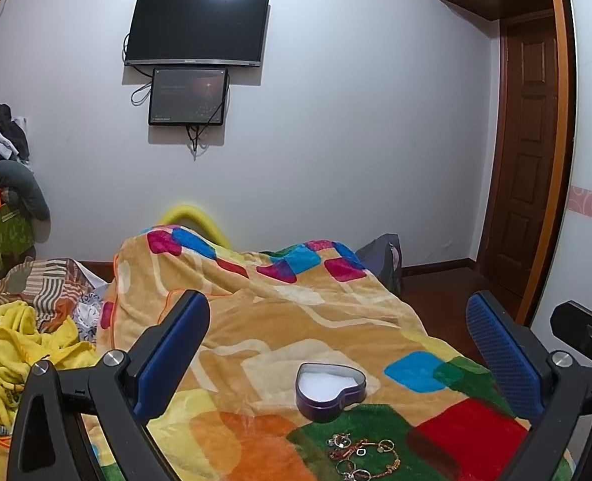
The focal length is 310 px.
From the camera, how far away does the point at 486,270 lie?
203.6cm

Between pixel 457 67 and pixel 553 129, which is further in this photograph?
pixel 457 67

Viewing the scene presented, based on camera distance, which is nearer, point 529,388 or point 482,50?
point 529,388

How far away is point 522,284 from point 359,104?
1621 millimetres

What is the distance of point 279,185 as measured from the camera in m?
1.655

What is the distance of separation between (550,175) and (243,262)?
1829 millimetres

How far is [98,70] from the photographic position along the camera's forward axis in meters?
1.196

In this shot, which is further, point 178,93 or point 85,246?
point 85,246

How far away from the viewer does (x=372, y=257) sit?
1.691m

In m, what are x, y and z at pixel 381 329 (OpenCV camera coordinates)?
(0.161, 0.176, 0.562)

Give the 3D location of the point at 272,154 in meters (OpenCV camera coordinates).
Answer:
(-0.129, -0.451, 1.589)

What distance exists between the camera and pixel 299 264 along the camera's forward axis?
98.3 centimetres

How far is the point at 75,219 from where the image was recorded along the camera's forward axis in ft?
4.661

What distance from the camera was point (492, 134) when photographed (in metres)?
1.839

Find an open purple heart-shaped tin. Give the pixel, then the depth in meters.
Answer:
(331, 389), 0.395 meters

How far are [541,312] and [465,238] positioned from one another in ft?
4.015

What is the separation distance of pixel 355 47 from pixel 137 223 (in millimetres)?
1562

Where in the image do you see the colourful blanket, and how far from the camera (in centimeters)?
(287, 323), 55.4 centimeters

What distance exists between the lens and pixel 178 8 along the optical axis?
1131 millimetres
